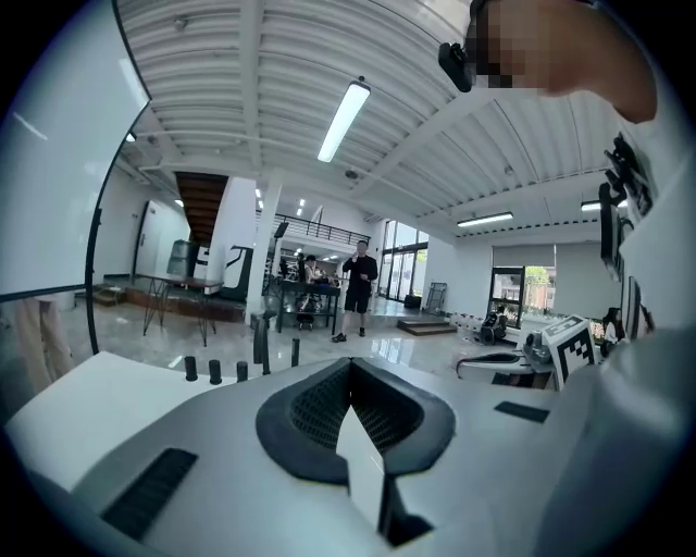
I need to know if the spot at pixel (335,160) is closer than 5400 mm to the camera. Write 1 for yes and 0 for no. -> 1
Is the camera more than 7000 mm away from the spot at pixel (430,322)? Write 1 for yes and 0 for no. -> 0
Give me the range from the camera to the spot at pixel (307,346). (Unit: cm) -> 225.2 cm.
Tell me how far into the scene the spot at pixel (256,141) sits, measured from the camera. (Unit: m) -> About 1.842 m.
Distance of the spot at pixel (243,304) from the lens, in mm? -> Estimated at 2744 mm.
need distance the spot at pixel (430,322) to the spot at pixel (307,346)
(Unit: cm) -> Estimated: 329.9 cm.
